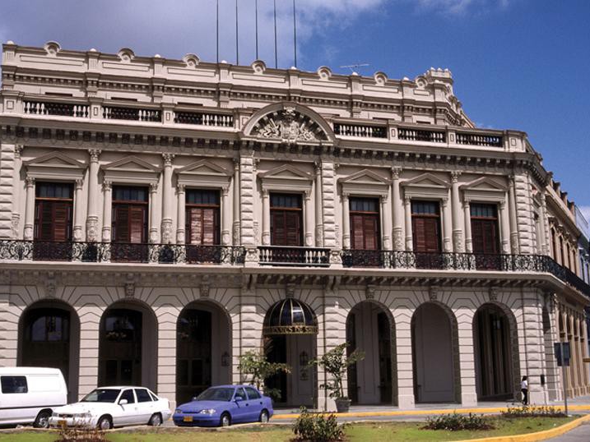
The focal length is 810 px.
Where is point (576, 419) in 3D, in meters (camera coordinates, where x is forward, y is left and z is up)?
(26.76, -9.22, -6.51)

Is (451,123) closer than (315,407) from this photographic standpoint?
No

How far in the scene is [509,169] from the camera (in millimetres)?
38579

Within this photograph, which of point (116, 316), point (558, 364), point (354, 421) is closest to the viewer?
point (354, 421)

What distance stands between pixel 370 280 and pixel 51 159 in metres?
14.3

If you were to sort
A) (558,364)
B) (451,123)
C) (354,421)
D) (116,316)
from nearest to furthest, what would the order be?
(354,421) → (558,364) → (116,316) → (451,123)

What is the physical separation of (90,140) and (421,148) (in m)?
14.6

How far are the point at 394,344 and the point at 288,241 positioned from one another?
21.0ft

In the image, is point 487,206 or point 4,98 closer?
point 4,98

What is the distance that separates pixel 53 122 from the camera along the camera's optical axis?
32711 millimetres

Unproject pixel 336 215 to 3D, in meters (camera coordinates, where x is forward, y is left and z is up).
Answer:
(35.87, -1.85, 0.24)

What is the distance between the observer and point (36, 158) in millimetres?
32797

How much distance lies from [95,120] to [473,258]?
58.1 feet

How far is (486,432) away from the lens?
2129 centimetres

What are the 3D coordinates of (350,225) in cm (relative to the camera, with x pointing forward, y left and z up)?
(3640, -246, -20)

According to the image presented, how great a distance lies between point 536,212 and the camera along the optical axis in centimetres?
4119

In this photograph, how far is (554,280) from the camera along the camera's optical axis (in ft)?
126

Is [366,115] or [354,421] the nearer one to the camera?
[354,421]

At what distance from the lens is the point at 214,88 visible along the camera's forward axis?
39336 mm

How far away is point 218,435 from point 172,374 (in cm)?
1165

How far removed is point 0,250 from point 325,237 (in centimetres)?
1332

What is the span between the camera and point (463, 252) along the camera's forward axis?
37021 mm

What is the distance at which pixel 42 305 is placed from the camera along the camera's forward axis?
34264 millimetres
